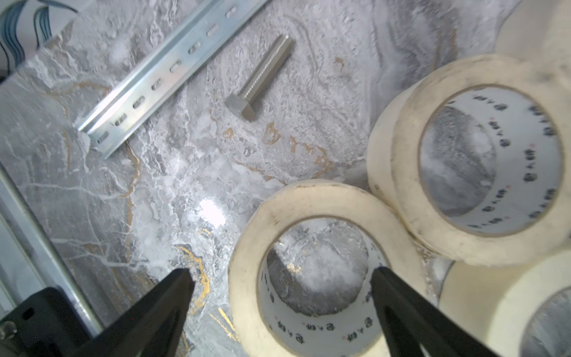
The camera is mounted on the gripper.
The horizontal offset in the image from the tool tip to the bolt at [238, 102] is 2.8 centimeters to the left.
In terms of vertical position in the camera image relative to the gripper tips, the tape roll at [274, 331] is further down.
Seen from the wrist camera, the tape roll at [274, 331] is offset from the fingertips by 0.4 centimeters to the left.
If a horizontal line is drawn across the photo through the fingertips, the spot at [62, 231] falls above it.
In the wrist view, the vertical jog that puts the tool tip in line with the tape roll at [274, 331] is 4.8 centimeters down.
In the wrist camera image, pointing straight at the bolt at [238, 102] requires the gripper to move up.
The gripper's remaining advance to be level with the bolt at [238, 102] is 7.7 centimeters.
